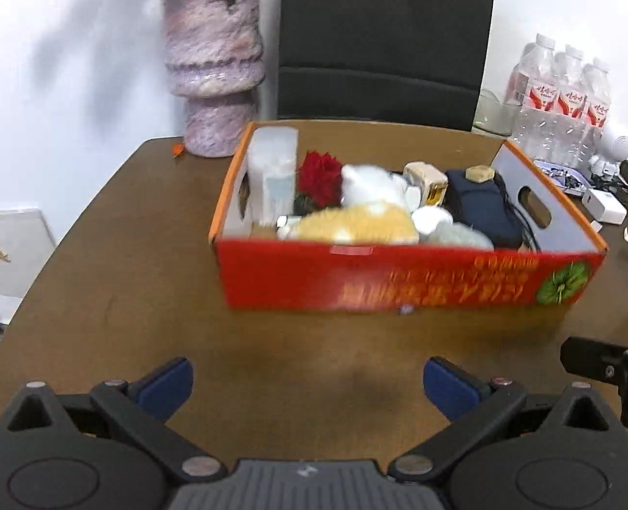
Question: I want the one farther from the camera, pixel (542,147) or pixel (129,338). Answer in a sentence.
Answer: That would be pixel (542,147).

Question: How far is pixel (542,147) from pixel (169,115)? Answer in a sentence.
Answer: I'd say 62.2cm.

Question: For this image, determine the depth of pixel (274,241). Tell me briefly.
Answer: About 23.0cm.

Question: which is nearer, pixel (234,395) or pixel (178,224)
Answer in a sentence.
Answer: Pixel (234,395) is closer.

